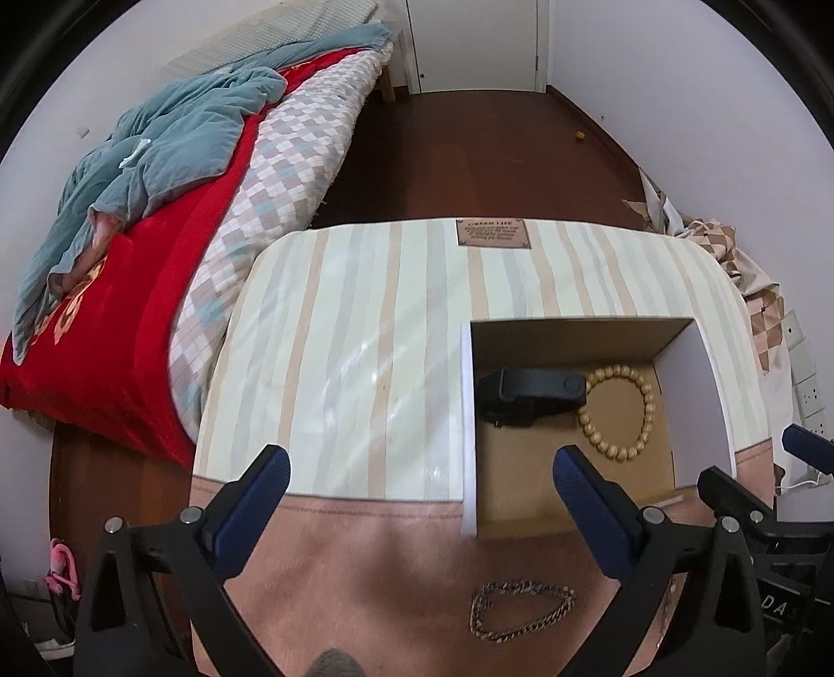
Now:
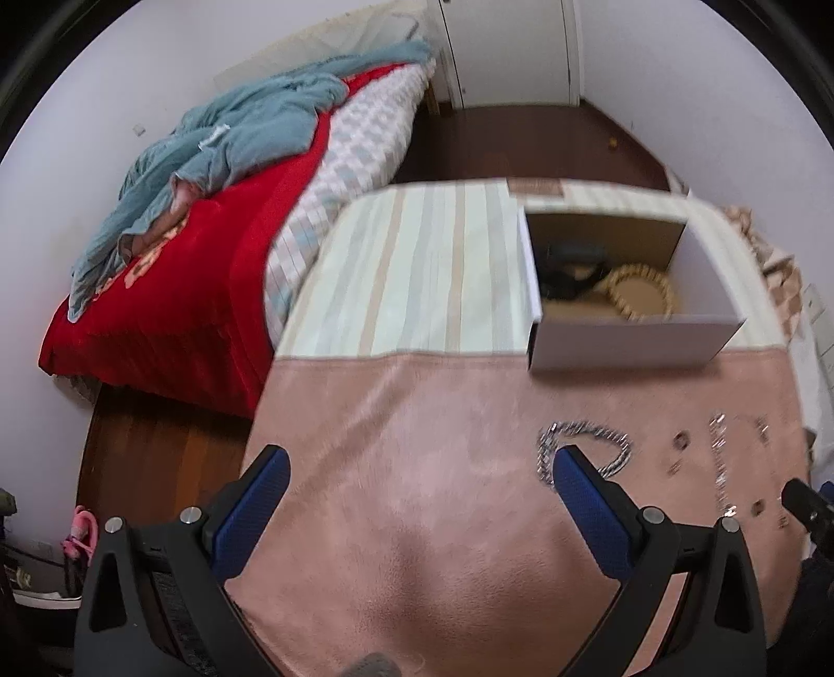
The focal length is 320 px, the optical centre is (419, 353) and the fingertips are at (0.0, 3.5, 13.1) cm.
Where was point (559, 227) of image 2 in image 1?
[514, 335]
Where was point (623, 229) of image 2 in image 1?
[600, 331]
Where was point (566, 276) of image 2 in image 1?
[522, 406]
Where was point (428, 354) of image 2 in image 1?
[348, 499]
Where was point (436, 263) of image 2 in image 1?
[357, 360]
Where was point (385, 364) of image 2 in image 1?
[302, 506]
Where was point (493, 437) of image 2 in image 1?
[424, 594]
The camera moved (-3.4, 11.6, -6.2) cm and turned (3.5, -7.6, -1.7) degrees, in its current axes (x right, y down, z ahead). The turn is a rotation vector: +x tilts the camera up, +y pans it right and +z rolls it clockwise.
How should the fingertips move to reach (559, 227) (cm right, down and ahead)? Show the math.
In image 1: (514, 335)
Lens distortion: too large to triangulate
Depth by eye ≈ 25.0 cm
Right of the camera ≈ 12.5 cm
Down from the camera ≈ -11.3 cm
From the fingertips = (right, down, depth) - fingertips = (12.5, -11.3, 25.0) - (0.0, 3.5, 13.1) = (12.5, -14.8, 11.9) cm
Between the fingers? no
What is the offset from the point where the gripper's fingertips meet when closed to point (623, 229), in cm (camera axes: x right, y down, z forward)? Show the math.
In image 1: (600, 331)
Lens distortion: too large to triangulate
Depth by eye ≈ 23.6 cm
Right of the camera ≈ 18.9 cm
Down from the camera ≈ -11.5 cm
From the fingertips = (right, down, depth) - fingertips = (18.9, -11.5, 23.6) - (0.0, 3.5, 13.1) = (18.9, -15.0, 10.5) cm
Between the fingers? no
